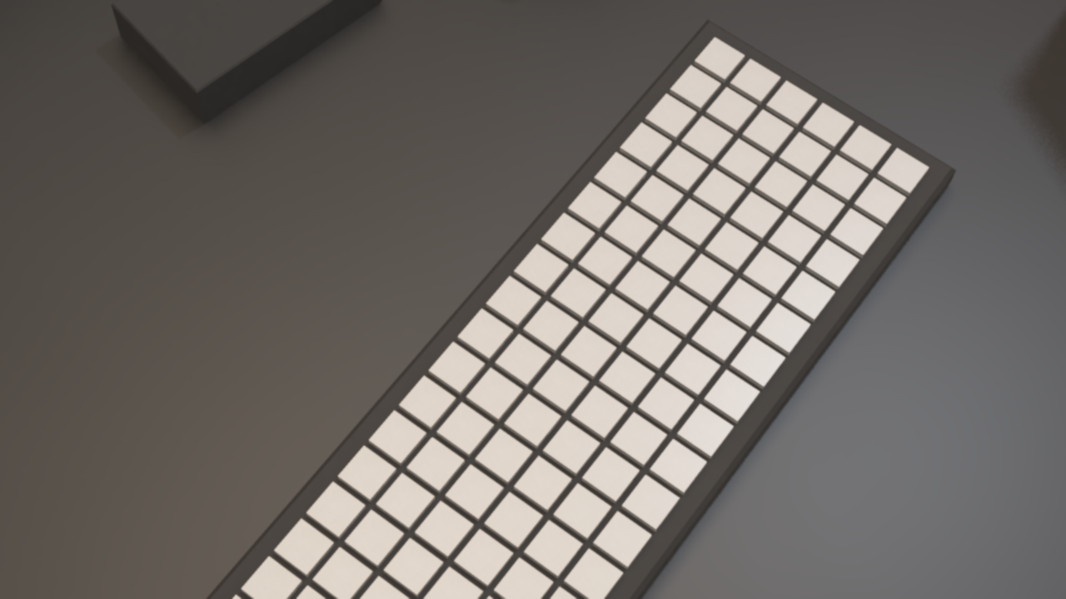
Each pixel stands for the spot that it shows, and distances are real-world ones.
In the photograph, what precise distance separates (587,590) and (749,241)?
168 mm

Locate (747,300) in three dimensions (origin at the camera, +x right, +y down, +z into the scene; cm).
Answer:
(8.8, 0.1, 73.2)

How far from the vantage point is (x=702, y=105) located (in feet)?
2.543

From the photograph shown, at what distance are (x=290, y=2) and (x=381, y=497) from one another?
0.232 meters

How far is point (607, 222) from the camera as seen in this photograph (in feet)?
2.461

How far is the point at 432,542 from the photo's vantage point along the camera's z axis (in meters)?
0.680

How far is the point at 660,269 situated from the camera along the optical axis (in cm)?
73.8

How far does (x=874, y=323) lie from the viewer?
748 mm

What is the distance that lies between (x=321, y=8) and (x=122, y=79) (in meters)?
0.095

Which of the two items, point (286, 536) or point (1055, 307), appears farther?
point (1055, 307)

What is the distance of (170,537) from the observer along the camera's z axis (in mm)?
695

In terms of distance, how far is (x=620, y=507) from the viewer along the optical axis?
69.2cm

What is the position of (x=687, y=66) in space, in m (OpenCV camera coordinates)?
(0.068, -0.103, 0.788)

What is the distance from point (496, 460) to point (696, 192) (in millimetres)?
149

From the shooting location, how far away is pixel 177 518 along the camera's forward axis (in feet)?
2.292

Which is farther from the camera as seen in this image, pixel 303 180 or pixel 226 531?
pixel 303 180

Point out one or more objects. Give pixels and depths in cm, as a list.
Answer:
- keyboard (614,351): 72.1 cm

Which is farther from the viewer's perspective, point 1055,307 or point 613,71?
point 613,71
